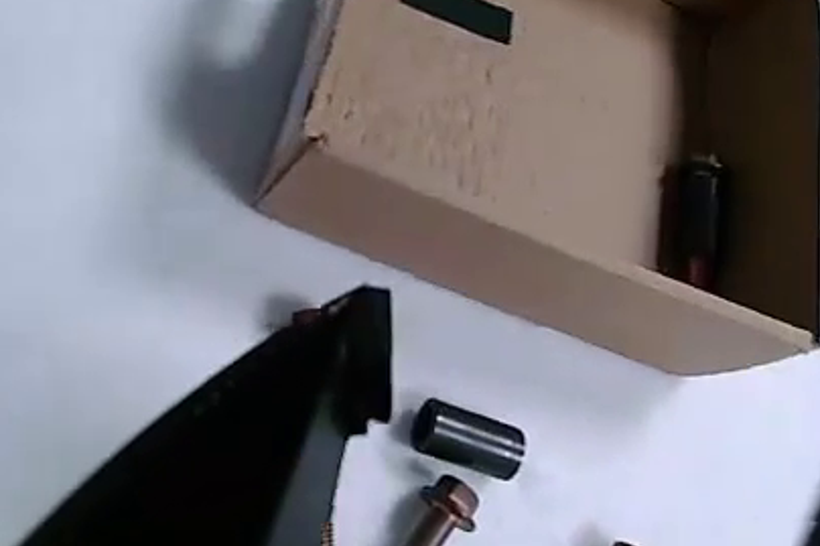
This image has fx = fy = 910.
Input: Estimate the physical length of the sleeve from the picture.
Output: 3.7 centimetres
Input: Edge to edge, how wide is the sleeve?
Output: 1.6 centimetres
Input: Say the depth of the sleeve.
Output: 29.3 centimetres
